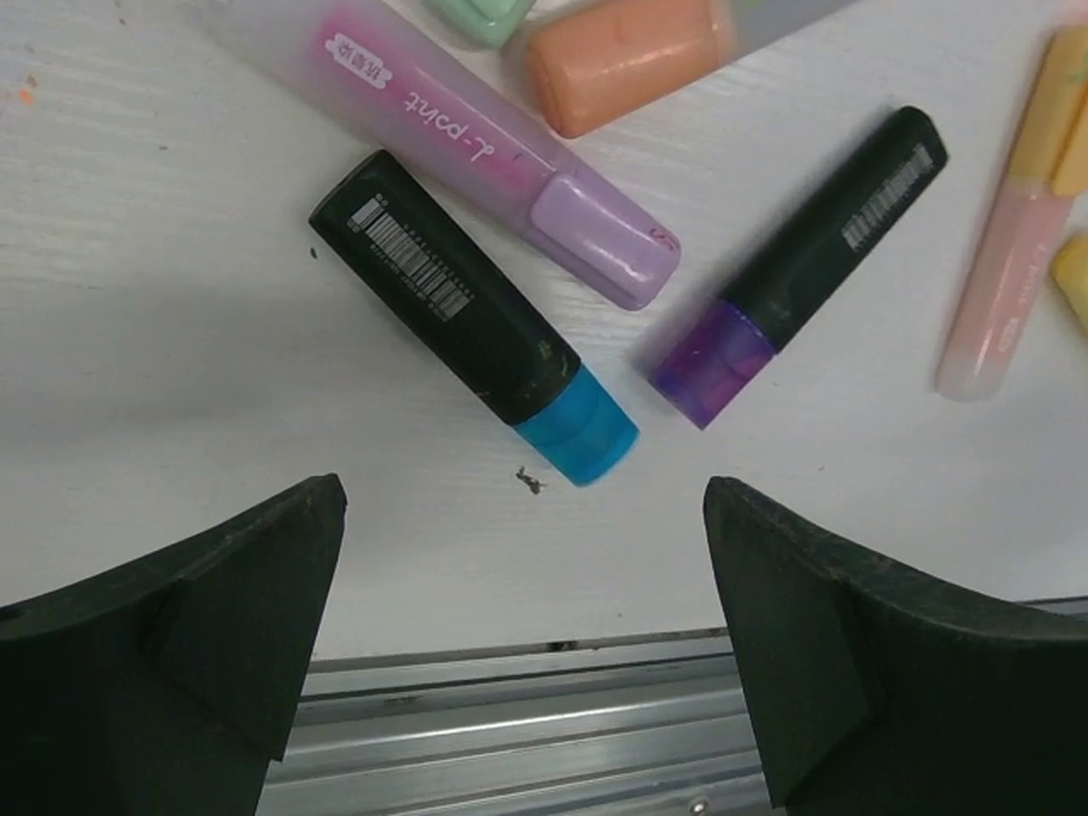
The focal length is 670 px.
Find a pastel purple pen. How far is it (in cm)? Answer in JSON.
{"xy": [349, 55], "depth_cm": 12.9}
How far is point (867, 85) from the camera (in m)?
0.18
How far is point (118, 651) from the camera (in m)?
0.07
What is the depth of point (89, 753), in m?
0.07
